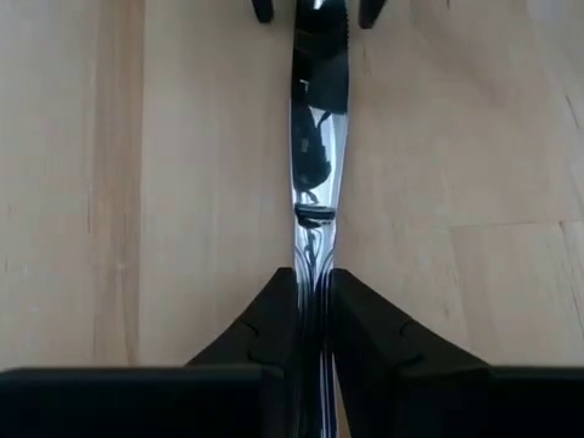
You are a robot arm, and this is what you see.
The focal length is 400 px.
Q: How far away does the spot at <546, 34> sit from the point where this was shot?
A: approximately 115mm
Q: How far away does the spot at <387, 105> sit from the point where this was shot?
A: approximately 107mm
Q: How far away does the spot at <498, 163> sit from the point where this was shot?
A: approximately 106mm
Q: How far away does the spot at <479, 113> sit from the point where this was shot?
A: approximately 108mm
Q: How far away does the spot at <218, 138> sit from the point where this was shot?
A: approximately 101mm
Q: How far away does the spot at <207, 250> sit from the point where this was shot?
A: approximately 95mm
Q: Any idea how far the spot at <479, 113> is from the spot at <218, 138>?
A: approximately 71mm
